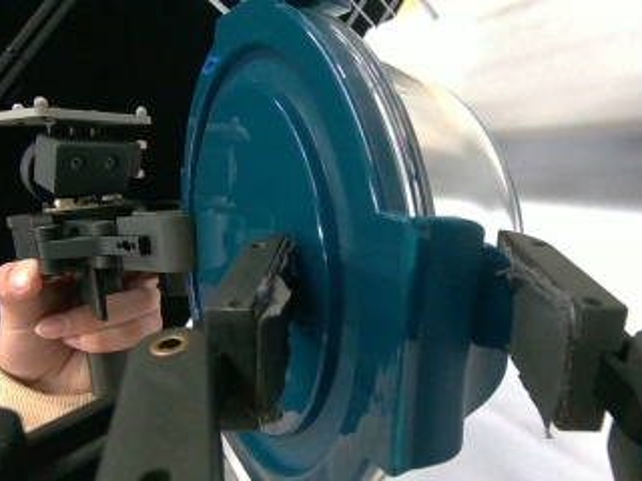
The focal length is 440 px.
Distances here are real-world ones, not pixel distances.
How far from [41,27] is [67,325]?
0.941 metres

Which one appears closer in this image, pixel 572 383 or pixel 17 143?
pixel 572 383

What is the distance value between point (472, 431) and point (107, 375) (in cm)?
20.3

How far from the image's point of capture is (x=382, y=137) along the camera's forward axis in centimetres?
7.7

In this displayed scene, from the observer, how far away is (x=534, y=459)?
18.1 cm

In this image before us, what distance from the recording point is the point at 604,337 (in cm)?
6.1

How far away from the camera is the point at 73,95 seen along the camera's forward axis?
3.202 ft

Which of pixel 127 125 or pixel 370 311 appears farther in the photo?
pixel 127 125

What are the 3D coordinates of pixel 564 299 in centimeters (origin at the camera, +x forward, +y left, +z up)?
(6.4, -3.8, -0.9)

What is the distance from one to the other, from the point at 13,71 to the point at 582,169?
1062 millimetres

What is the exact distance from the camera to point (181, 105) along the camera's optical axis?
1.077 metres

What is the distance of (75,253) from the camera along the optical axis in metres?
0.193

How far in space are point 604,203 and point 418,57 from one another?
0.263 m

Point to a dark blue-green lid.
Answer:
(293, 201)

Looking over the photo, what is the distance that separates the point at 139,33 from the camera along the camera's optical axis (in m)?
1.002

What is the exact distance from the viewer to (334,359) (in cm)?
9.1

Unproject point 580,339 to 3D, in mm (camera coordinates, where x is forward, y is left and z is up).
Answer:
(61, -39, -15)

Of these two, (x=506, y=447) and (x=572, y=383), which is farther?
(x=506, y=447)
